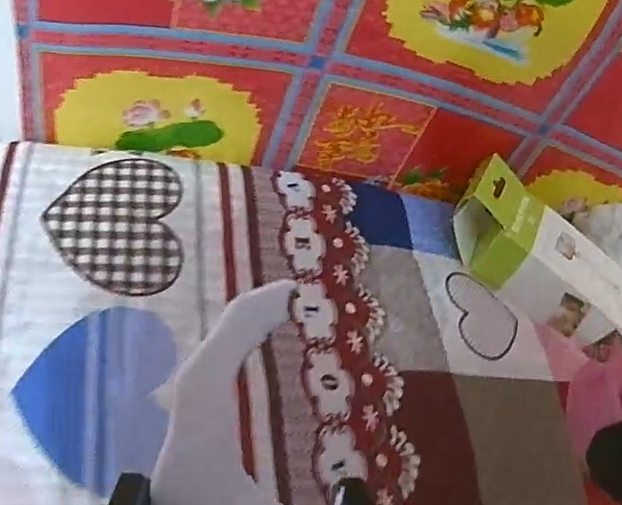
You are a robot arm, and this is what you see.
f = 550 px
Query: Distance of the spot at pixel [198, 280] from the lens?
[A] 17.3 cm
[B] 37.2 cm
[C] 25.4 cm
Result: C
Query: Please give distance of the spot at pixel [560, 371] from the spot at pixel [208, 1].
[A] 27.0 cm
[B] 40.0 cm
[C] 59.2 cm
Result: A
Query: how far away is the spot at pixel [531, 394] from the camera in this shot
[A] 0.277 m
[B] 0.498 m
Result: A
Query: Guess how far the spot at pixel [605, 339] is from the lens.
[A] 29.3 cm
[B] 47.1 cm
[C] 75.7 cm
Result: A
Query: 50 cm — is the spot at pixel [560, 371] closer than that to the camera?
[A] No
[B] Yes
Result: B
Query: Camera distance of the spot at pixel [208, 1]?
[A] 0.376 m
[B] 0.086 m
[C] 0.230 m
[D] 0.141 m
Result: C
